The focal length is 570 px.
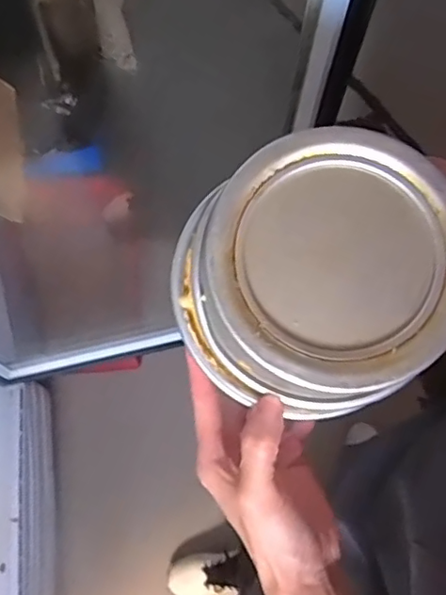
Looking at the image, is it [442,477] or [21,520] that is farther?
[21,520]

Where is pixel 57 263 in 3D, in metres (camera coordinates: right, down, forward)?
(-0.446, -0.095, 1.532)

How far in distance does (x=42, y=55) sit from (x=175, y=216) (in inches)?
22.45

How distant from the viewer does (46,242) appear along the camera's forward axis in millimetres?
1516

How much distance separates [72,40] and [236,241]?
4.262 feet

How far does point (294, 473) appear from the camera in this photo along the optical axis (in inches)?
16.52

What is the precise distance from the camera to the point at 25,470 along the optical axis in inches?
48.45

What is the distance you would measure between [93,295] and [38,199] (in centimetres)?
29.9

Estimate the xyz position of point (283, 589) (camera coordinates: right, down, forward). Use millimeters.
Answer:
(36, 173, 363)

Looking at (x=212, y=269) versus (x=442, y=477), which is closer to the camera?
(x=212, y=269)

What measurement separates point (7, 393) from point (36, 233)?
17.95 inches

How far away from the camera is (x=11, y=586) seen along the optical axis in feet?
3.739

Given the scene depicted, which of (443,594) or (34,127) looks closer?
(443,594)

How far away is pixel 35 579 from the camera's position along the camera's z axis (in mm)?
1204

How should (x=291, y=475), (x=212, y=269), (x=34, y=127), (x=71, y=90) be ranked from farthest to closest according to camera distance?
1. (x=71, y=90)
2. (x=34, y=127)
3. (x=291, y=475)
4. (x=212, y=269)

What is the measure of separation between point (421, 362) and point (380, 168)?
4.10 inches

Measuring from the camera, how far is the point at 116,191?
5.281ft

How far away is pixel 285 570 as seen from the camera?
363mm

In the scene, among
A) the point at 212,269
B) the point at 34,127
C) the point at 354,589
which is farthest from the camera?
the point at 34,127

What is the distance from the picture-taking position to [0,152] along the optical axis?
143.1cm

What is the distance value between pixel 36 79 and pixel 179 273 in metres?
1.355

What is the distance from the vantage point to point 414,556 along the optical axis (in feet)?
1.161

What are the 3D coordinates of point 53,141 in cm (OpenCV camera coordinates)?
(-37.4, -34.3, 122.4)
